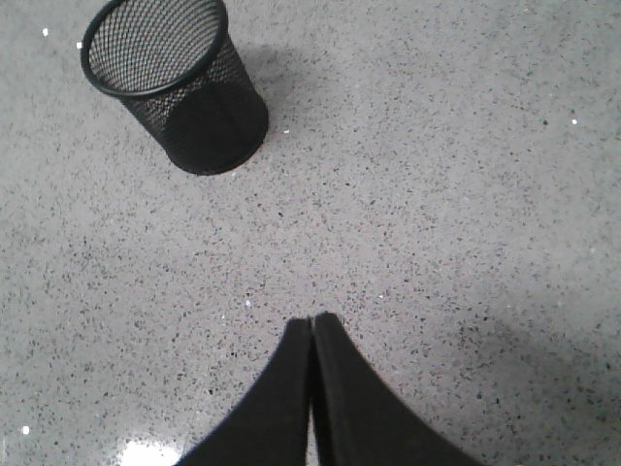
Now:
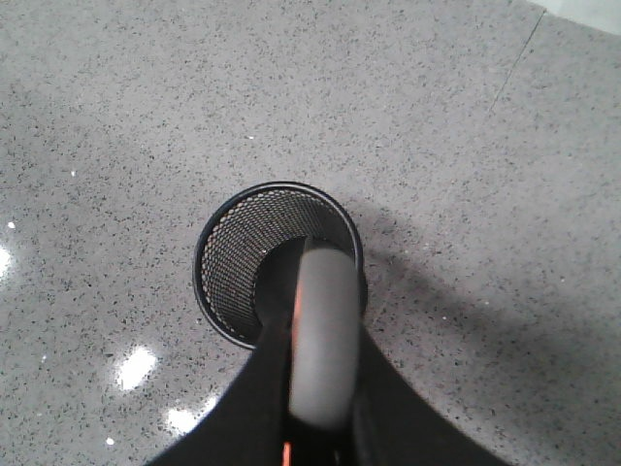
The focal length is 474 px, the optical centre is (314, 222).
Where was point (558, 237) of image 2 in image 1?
[409, 17]
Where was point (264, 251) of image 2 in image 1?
hidden
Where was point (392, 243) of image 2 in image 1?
[278, 67]
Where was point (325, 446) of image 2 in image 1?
on the gripper
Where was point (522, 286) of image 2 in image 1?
[391, 59]
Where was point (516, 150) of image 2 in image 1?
out of view
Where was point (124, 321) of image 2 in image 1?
[50, 204]
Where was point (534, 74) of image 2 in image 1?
out of view
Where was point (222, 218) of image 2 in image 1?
[100, 23]
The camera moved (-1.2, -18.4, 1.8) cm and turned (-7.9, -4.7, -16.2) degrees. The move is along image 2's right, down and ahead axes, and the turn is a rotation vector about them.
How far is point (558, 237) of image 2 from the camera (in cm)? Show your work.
Match in image 1: (409, 17)
Lens distortion: small
Without the rotation = (409, 17) rotated by (7.9, 4.7, 16.2) degrees = (527, -27)
Shift in y = -27 - 237 = -264 px
Pixels from centre = -27 - 222 = -249 px
Depth = (focal length × move down - pixels from centre × move ahead) / shift = (474 × (-18.4) - (-249) × 1.8) / (-264) = (-8721.6 - (-448.2)) / (-264) = -8273.4 / (-264) = 31.3 cm
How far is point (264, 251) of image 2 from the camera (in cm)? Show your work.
Match in image 1: hidden, so can't triangulate
Estimated depth ≈ 32.5 cm
